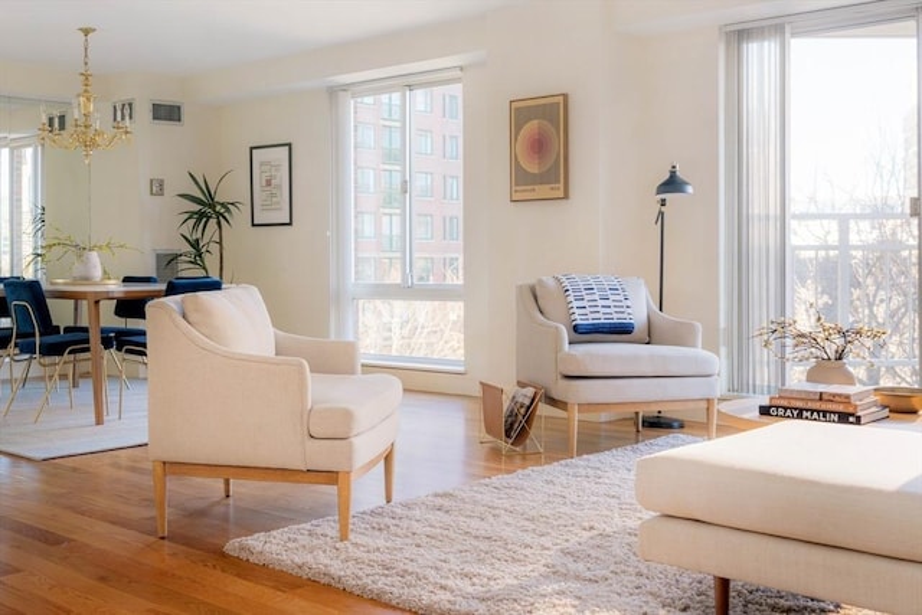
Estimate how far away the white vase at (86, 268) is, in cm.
640.2
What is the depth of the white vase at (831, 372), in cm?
356.1
